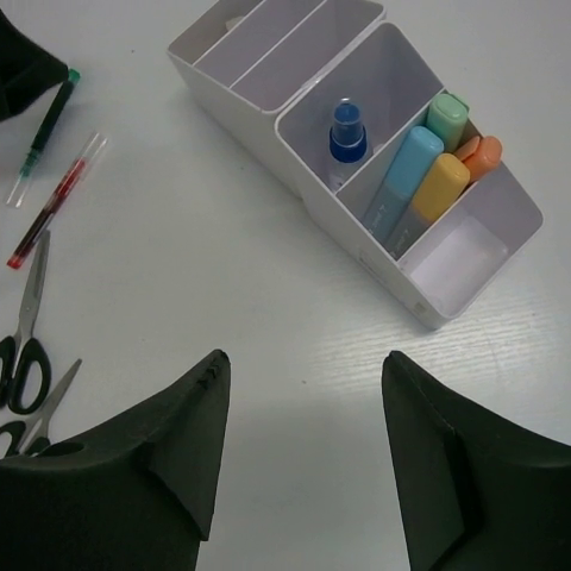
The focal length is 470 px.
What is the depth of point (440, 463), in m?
0.09
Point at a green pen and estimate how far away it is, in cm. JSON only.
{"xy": [16, 196], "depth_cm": 41.9}
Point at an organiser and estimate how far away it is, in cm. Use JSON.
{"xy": [273, 76], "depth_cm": 29.8}
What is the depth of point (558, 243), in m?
0.36
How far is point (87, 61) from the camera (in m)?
0.44
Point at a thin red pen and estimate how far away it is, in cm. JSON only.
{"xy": [82, 165], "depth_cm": 41.5}
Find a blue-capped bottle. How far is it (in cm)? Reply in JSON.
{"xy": [349, 142], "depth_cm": 27.0}
